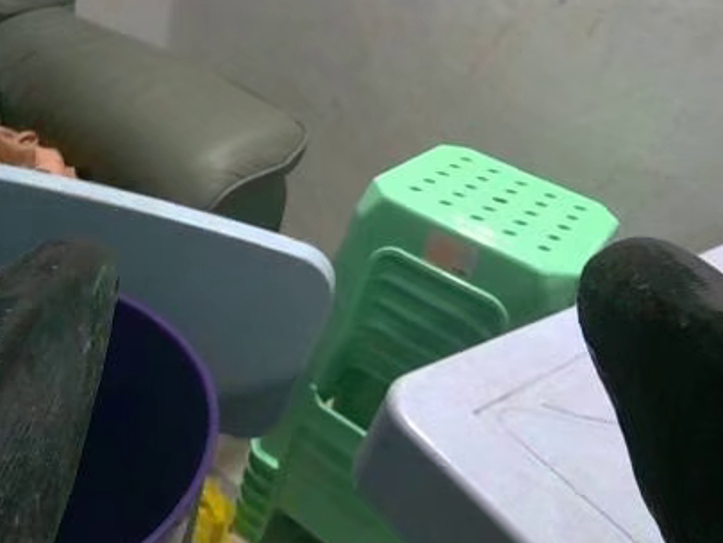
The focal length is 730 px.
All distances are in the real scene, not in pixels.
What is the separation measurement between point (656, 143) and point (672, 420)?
96.4 cm

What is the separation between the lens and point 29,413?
0.069 m

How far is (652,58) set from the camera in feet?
3.107

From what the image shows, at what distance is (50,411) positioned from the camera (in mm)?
74

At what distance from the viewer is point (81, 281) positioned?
3.32 inches

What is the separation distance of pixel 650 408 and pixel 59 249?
7.4 centimetres

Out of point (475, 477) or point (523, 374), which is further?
point (523, 374)

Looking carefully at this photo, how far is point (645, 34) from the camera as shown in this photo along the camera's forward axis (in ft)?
3.100

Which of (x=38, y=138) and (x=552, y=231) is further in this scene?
(x=38, y=138)

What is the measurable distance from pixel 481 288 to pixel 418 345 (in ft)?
0.359

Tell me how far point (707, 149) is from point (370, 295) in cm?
45.5

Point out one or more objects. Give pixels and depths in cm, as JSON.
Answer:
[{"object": "green stool", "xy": [440, 293], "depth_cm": 83.4}]

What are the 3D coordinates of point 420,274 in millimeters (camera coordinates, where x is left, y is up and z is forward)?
(-63, -2, 838)

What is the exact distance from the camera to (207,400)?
18.92 inches

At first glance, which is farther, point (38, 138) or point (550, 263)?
point (38, 138)

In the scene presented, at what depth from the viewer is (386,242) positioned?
84.7 cm

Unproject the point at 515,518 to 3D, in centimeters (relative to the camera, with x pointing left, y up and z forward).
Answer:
(-4.8, -7.9, 24.4)

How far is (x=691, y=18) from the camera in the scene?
2.989 feet
